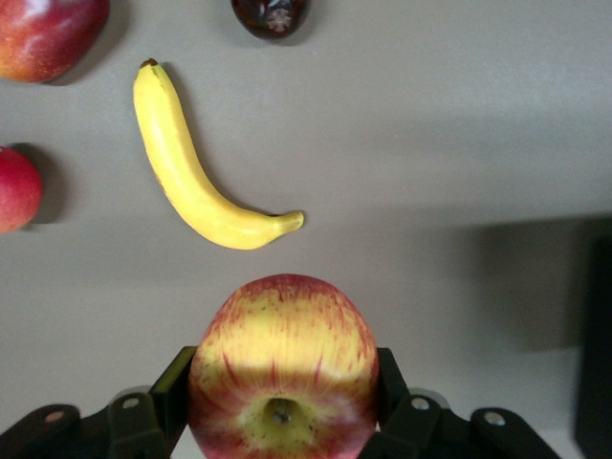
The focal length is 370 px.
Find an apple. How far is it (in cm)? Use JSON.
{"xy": [283, 380], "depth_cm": 11.7}
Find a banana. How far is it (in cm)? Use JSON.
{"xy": [228, 225], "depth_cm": 33.0}
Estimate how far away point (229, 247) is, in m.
0.343
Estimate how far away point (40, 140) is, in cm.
34.7
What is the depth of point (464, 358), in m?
0.404
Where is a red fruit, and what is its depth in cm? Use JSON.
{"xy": [20, 179], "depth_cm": 31.4}
